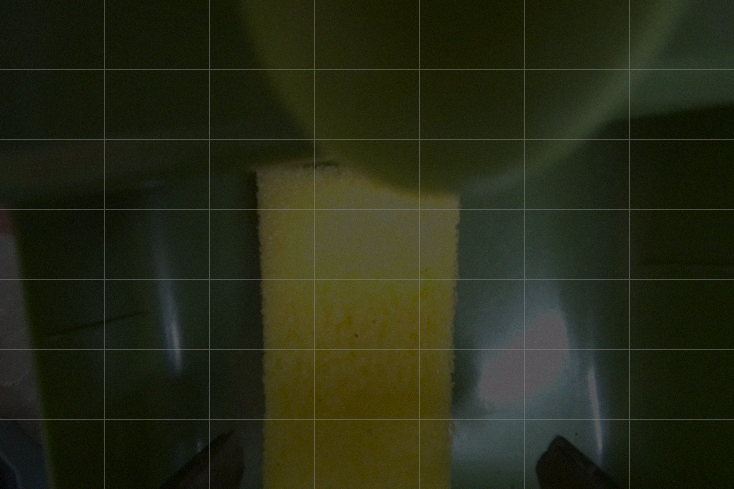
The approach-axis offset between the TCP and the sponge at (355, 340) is 2 cm.
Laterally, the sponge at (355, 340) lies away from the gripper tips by 1 cm left.
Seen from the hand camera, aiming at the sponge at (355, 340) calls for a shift up.
